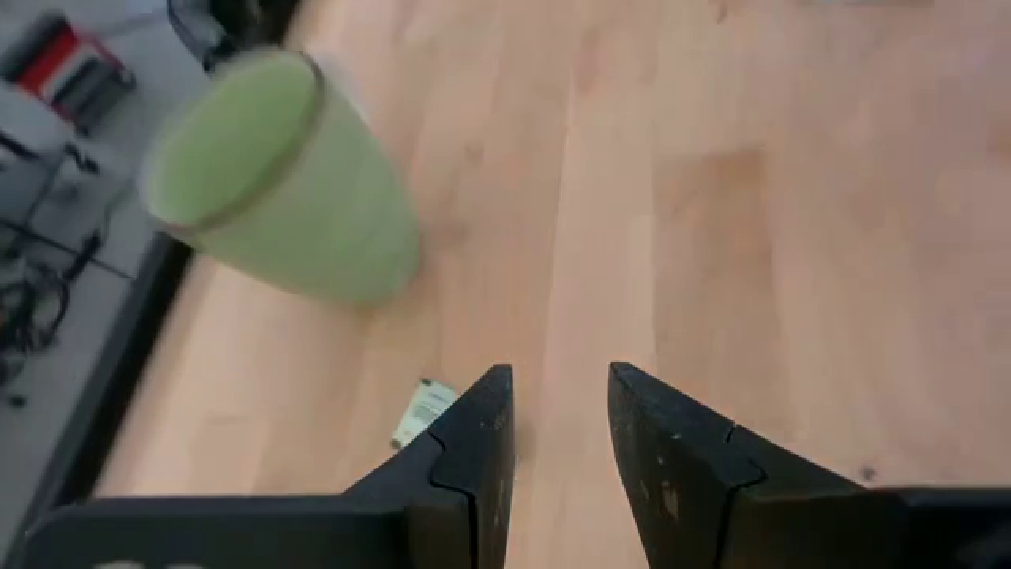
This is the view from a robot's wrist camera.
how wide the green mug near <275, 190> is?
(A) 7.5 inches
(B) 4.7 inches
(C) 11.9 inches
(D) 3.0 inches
(D) 3.0 inches
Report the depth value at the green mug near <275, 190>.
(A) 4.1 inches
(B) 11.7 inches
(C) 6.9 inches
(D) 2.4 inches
(C) 6.9 inches
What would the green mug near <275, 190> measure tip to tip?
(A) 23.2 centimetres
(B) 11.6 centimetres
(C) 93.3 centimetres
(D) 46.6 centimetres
(B) 11.6 centimetres
